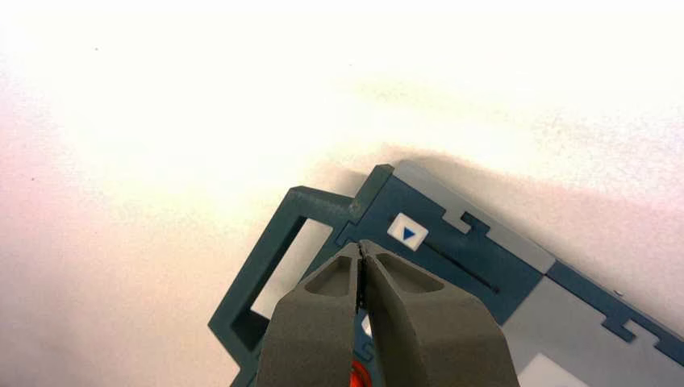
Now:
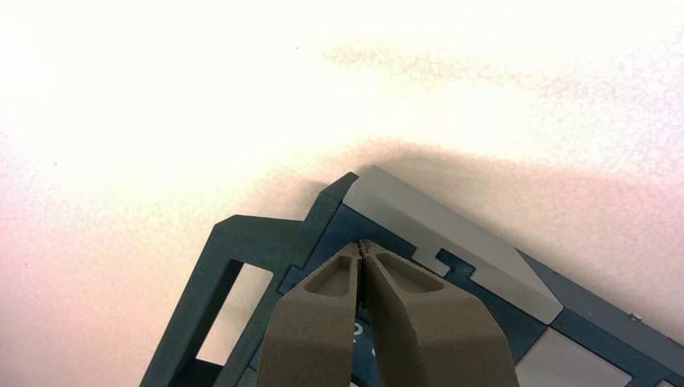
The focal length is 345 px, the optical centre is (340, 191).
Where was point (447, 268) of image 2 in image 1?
[468, 227]
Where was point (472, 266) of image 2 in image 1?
[487, 226]
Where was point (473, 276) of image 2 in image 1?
[487, 234]
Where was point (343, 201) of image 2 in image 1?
[392, 173]
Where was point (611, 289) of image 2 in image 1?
[600, 273]
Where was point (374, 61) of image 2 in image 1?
[412, 79]
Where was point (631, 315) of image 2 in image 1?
[614, 291]
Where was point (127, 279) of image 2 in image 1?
[184, 250]
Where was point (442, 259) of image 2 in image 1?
[465, 220]
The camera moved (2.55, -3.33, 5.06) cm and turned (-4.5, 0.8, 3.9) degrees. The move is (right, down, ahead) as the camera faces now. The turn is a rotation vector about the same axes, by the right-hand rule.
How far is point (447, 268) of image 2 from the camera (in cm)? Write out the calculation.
Match in image 1: (468, 227)
Lens distortion: small
Corrected for the turn = (468, 227) rotated by (4.5, -0.8, -3.9) degrees = (463, 191)
Disparity in y = 191 - 268 = -77 px
Pixels from centre = 191 - 191 = 0 px
Depth = (focal length * move down - pixels from centre * move ahead) / disparity = (345 * (-3.33) - 0 * 5.06) / (-77) = (-1148.85 - 0) / (-77) = -1148.85 / (-77) = 14.9 cm
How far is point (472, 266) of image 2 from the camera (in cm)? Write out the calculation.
Match in image 1: (487, 226)
Lens distortion: small
Corrected for the turn = (487, 226) rotated by (4.5, -0.8, -3.9) degrees = (482, 189)
Disparity in y = 189 - 266 = -77 px
Pixels from centre = 189 - 191 = -2 px
Depth = (focal length * move down - pixels from centre * move ahead) / disparity = (345 * (-3.33) - (-2) * 5.06) / (-77) = (-1148.85 - (-10.12)) / (-77) = -1138.73 / (-77) = 14.8 cm
